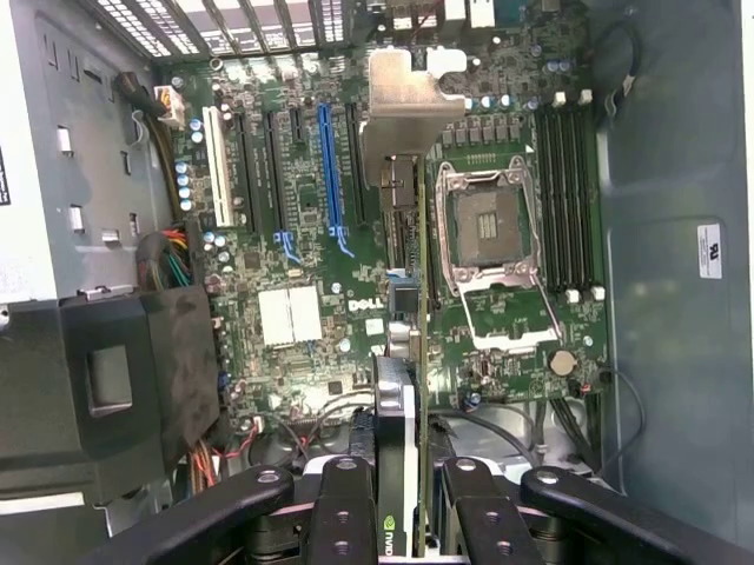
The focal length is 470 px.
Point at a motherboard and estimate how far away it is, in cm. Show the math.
Pixel: (310, 253)
Edges: (202, 239), (597, 192)
Apparent size = sqrt((597 - 202)^2 + (239 - 192)^2) = 398 px
Physical size: about 30.4 cm
Distance from the camera = focal length * physical size / apparent size = 470 * 30.4 / 398 = 35.9 cm
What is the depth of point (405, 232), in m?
0.356
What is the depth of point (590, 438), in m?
0.392
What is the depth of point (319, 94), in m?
0.346
